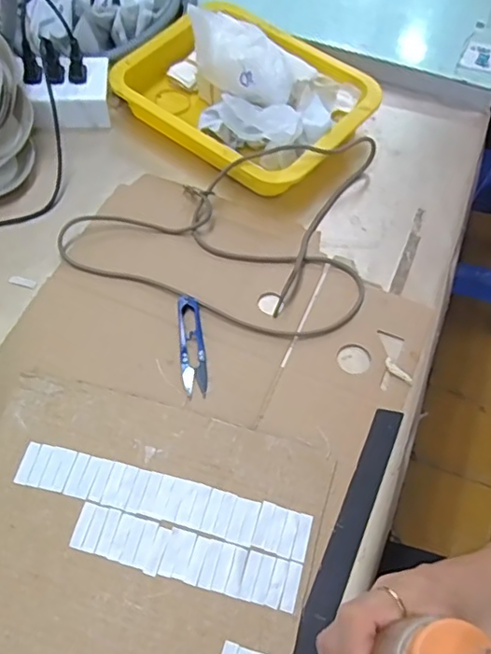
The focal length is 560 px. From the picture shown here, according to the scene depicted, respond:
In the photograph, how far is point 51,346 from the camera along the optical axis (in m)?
0.50

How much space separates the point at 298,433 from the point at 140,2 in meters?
0.53

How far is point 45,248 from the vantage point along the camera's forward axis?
0.57 m

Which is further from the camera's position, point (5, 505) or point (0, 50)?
point (0, 50)

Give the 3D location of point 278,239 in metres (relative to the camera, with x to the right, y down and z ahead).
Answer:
(0.032, -0.085, 0.585)

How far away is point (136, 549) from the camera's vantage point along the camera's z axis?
40.2cm

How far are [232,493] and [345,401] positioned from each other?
13.1 centimetres

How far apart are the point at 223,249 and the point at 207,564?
30.6 cm

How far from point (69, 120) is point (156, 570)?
49.4 cm

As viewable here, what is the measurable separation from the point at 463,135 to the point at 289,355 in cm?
35.7

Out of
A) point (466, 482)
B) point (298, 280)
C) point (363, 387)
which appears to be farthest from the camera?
point (466, 482)

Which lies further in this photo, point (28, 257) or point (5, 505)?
point (28, 257)

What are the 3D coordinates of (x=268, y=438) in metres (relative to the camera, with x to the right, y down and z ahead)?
(0.019, 0.094, 0.460)

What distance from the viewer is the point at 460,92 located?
70.2cm

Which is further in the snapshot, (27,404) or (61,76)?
(61,76)

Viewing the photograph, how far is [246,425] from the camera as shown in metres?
0.47

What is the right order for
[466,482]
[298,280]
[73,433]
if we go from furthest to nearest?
[466,482], [298,280], [73,433]

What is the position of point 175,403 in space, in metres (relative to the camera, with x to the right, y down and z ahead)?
(-0.060, 0.067, 0.473)

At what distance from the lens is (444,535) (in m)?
1.14

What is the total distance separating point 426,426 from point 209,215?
889 millimetres

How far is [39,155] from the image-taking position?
629 mm

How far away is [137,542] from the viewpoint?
405mm

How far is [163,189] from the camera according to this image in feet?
2.00
